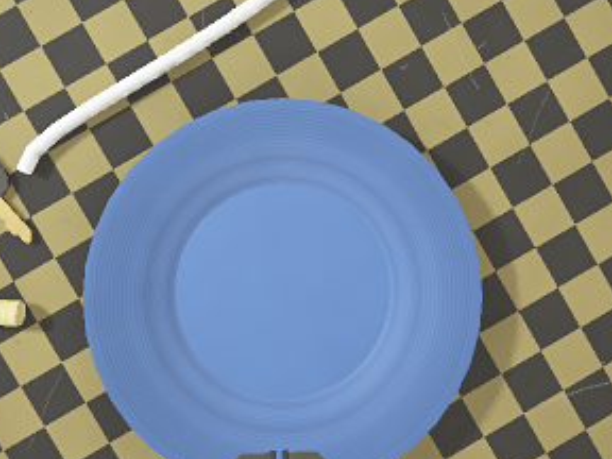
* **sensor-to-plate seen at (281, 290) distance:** 28.2 cm
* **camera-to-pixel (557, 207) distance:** 29.2 cm
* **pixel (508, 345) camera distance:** 29.8 cm
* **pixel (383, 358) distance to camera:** 28.7 cm
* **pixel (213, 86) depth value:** 27.3 cm
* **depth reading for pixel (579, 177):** 29.1 cm
